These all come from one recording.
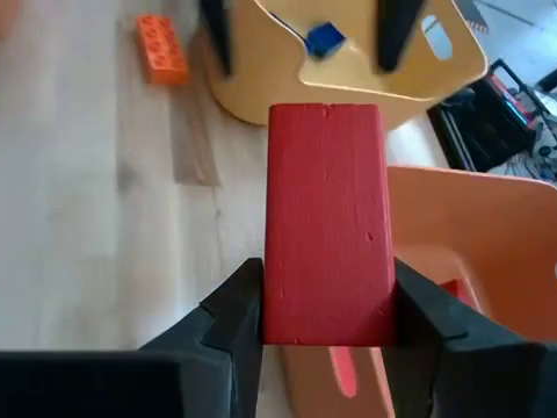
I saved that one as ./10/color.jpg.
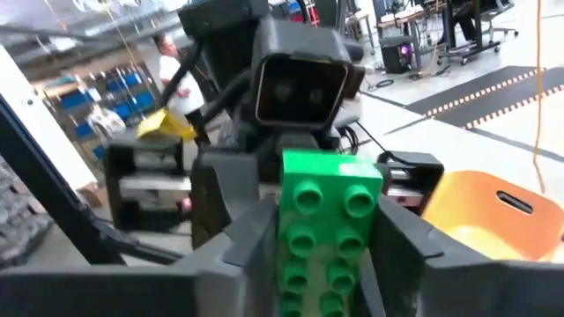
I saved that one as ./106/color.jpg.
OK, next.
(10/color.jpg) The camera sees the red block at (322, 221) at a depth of 0.089 metres.
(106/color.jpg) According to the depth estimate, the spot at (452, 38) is 4.591 metres from the camera.
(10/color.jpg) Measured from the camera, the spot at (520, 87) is 2.499 metres away.
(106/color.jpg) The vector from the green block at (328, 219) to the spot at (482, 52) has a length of 5.535 metres.
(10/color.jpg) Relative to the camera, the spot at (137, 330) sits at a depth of 0.238 metres.
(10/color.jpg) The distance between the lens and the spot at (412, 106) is 0.385 metres.
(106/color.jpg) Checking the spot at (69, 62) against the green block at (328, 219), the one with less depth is the green block at (328, 219).
